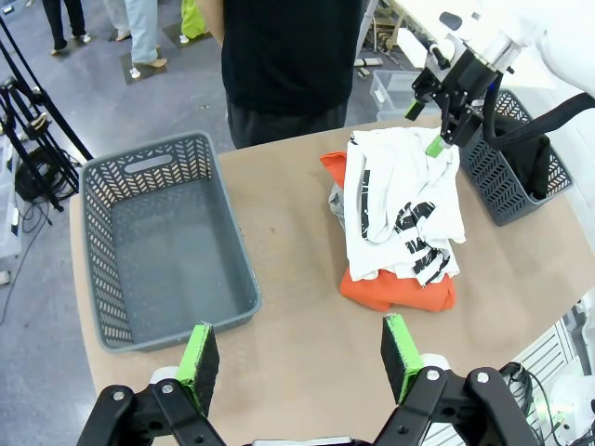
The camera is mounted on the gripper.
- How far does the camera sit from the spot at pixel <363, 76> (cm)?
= 209.8
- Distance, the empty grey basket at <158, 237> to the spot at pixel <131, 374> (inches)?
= 9.5
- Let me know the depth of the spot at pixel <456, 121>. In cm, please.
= 42.5
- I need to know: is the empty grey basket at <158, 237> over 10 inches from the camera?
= Yes.
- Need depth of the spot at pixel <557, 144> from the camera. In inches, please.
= 59.5
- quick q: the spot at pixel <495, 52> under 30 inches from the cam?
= Yes.
